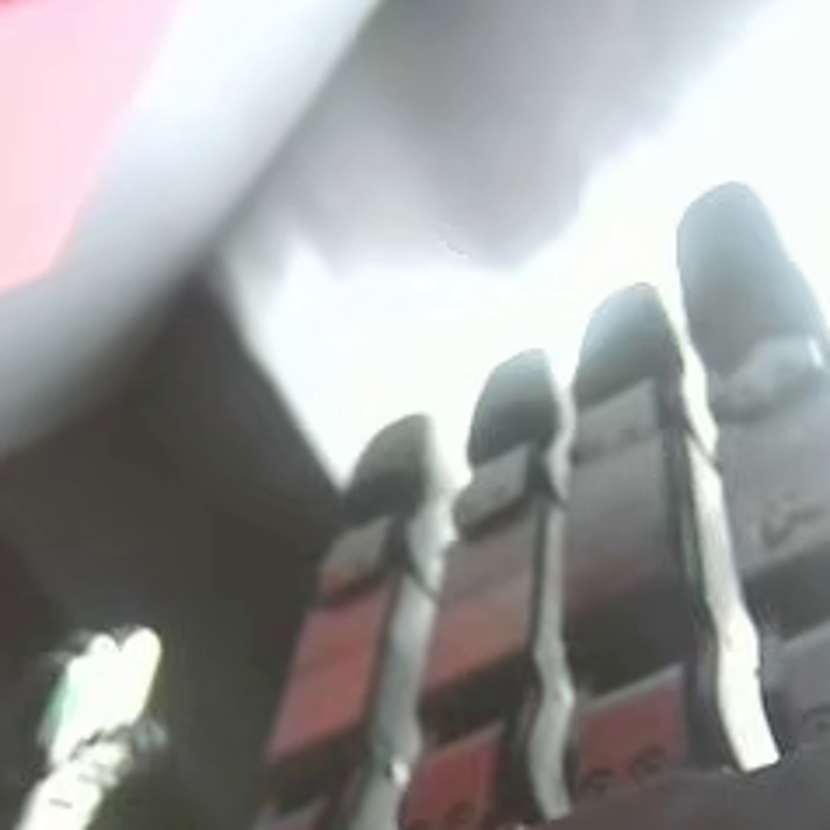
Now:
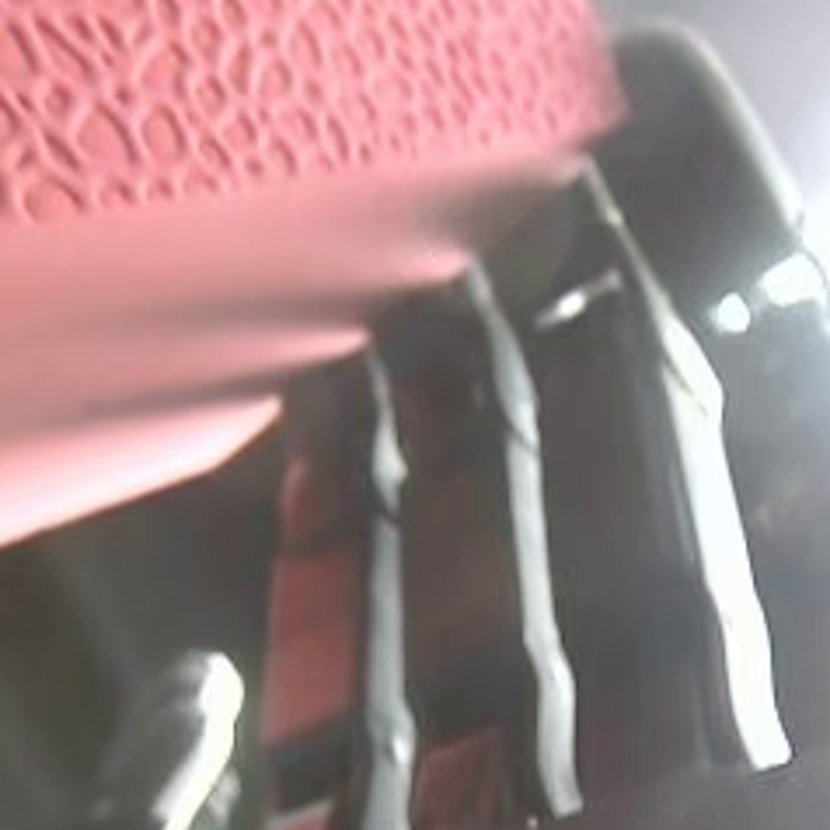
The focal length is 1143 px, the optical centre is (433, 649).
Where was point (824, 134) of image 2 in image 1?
[579, 150]
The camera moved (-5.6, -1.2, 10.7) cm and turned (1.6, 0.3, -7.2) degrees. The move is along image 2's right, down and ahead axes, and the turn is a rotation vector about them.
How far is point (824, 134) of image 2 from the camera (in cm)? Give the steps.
Match in image 1: (579, 150)
Lens distortion: small
With the camera's turn undone = (579, 150) rotated by (-1.6, -0.3, 7.2) degrees = (630, 209)
Parallax in x = 630 − 824 = -194 px
Pixels from centre = 630 − 433 = 197 px
Depth = (focal length × move right − pixels from centre × move ahead) / parallax = (1143 × (-5.6) − 197 × 10.7) / (-194) = (-6400.8 − 2107.9) / (-194) = -8508.7 / (-194) = 43.9 cm
